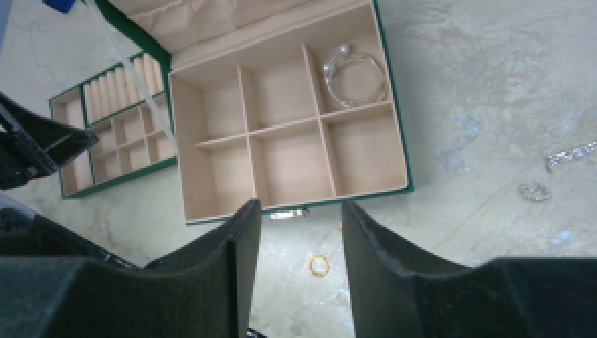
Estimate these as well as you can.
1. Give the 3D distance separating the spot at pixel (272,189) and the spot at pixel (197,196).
8.3 centimeters
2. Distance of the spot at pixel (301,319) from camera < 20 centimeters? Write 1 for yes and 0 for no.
0
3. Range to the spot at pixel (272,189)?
34.4 centimeters
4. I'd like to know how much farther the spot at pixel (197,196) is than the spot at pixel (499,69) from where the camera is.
5.3 centimeters
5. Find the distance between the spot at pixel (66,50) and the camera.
48.1 centimeters
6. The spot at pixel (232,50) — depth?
30.2 centimeters
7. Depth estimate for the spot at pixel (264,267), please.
35.1 centimeters
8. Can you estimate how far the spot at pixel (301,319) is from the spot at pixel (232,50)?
29.2 centimeters
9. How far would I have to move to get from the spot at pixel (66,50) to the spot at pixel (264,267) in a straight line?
46.9 centimeters
